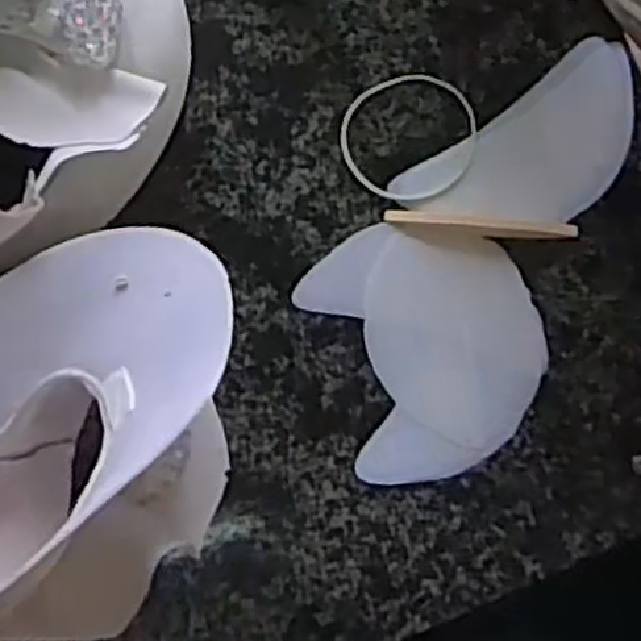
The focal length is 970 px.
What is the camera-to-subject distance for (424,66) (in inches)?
16.17

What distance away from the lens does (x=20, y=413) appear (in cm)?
35.9

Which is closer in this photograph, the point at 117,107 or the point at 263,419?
the point at 117,107

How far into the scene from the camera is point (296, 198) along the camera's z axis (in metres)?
0.41

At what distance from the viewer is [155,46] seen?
39.5cm

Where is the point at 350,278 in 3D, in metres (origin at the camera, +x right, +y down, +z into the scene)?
(0.013, -0.018, 0.416)

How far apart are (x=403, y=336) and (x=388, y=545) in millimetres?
90

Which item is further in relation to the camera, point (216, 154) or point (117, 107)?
point (216, 154)

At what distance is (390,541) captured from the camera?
1.404 ft

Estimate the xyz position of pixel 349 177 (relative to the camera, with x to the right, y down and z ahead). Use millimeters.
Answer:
(12, -62, 413)

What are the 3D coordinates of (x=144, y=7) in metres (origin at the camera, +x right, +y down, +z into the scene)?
(-0.074, -0.131, 0.394)

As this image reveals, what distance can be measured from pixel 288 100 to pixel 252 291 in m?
0.08

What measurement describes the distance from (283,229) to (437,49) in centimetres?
10.3

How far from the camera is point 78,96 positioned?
0.38 m

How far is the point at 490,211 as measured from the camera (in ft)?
1.36

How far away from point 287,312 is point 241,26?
0.12 meters

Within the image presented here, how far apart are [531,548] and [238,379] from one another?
0.479 feet

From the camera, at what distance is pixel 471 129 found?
41.3 cm

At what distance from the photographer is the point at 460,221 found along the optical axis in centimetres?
41.4

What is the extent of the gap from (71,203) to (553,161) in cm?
20.5
